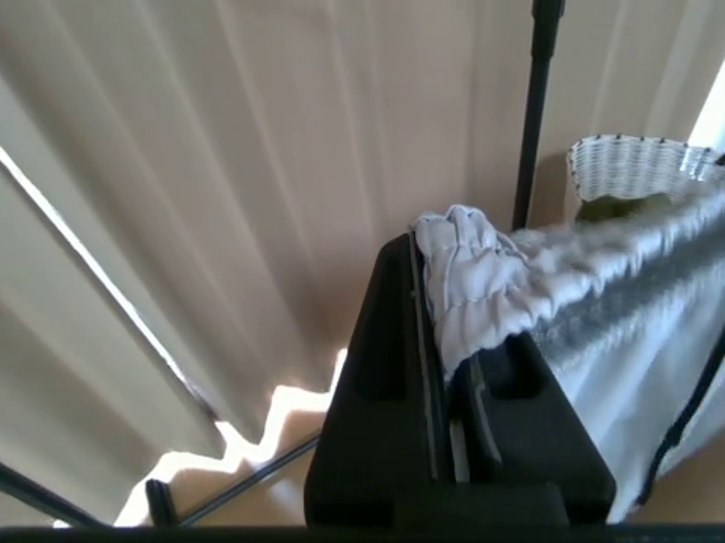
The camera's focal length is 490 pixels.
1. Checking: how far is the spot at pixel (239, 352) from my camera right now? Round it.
The distance between the lens and the spot at pixel (239, 352) is 0.90 m.
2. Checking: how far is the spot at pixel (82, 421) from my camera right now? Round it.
The distance between the lens and the spot at pixel (82, 421) is 0.84 m.
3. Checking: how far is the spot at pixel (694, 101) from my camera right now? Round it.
The distance between the lens and the spot at pixel (694, 101) is 1.13 m.
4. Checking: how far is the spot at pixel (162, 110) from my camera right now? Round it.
The distance between the lens and the spot at pixel (162, 110) is 0.57 m.
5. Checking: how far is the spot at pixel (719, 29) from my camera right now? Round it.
The distance between the lens and the spot at pixel (719, 29) is 1.00 m.
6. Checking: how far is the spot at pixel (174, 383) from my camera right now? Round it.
The distance between the lens and the spot at pixel (174, 383) is 0.84 m.
